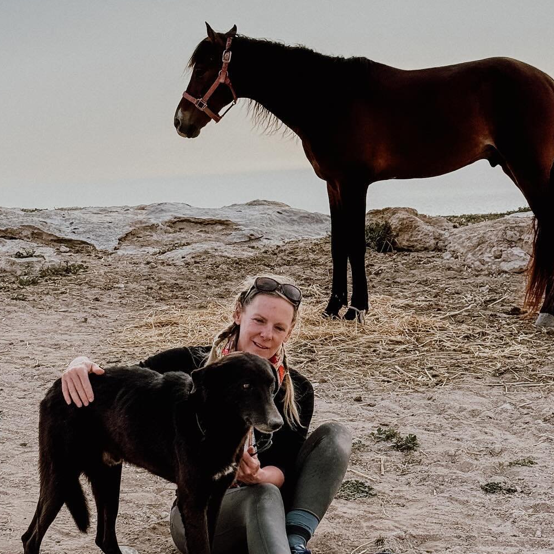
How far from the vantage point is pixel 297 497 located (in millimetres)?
3004

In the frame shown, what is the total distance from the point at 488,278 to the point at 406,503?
5503mm

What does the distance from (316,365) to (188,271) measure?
4.00m

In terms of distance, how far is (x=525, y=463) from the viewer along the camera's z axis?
4080 millimetres

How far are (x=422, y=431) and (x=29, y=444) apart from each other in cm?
213

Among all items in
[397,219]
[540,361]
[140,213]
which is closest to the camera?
[540,361]

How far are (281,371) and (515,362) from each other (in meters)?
3.36

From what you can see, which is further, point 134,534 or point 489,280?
point 489,280

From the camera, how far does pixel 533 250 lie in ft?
23.0

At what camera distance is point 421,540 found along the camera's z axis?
3.29m

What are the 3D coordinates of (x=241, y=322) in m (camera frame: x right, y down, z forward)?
(-0.13, 0.17, 3.11)

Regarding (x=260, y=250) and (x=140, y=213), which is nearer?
(x=260, y=250)

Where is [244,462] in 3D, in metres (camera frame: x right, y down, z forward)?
(-0.11, 0.63, 2.82)

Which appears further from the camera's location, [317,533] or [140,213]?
[140,213]

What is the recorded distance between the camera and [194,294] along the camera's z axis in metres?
8.70

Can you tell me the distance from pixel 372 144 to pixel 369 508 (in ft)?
12.9

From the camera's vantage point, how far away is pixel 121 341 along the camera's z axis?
6625 millimetres

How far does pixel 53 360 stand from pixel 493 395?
10.3 ft

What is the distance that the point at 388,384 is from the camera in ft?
18.0

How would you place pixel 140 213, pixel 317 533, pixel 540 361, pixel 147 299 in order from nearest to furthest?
pixel 317 533
pixel 540 361
pixel 147 299
pixel 140 213

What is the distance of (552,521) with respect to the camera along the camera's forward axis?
348 cm

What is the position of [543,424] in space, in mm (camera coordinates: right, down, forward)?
(1519, 838, 4707)

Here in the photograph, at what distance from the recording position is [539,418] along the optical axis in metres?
4.81
